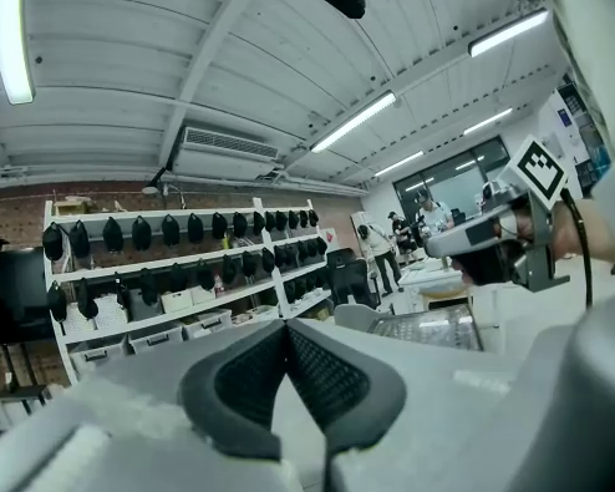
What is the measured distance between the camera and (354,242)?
15.568 feet

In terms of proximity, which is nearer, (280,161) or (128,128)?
(128,128)

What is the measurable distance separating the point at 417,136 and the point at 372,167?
3.928 ft

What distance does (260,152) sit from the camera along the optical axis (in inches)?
82.76

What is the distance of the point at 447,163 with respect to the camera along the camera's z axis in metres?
4.319

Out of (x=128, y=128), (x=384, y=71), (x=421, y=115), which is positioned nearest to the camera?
(x=128, y=128)

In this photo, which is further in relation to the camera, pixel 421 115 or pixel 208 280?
pixel 421 115

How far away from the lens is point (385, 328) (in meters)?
1.169

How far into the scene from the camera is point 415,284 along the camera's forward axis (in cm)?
140.8

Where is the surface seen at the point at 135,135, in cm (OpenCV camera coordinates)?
(-181.4, -115.8, 128.1)

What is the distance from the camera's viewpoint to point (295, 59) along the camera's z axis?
1.204m

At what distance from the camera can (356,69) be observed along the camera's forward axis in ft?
4.829

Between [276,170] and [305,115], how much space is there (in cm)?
97.4

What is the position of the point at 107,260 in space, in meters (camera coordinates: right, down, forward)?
(-1.947, 0.214, 1.254)

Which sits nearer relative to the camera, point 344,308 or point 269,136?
point 344,308

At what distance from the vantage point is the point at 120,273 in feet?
3.141

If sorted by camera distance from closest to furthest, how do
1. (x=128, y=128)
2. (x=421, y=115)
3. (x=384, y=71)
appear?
1. (x=128, y=128)
2. (x=384, y=71)
3. (x=421, y=115)

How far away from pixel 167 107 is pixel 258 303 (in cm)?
248.5

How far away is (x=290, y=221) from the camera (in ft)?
7.673

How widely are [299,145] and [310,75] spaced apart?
85.0cm

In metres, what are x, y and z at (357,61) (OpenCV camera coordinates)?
(0.588, -1.823, 1.378)

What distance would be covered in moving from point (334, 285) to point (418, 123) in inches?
129.01

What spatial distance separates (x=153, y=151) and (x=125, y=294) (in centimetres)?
177.2
